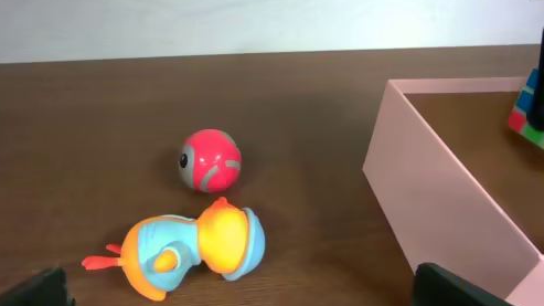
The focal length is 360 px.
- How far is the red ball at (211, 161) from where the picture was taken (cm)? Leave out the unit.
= 30.7
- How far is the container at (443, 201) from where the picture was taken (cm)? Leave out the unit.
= 24.7
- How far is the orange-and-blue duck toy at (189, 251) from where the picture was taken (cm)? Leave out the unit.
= 23.7
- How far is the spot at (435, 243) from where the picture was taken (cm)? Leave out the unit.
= 25.5
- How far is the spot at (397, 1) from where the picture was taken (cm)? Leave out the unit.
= 61.7
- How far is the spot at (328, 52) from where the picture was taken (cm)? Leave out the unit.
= 63.1
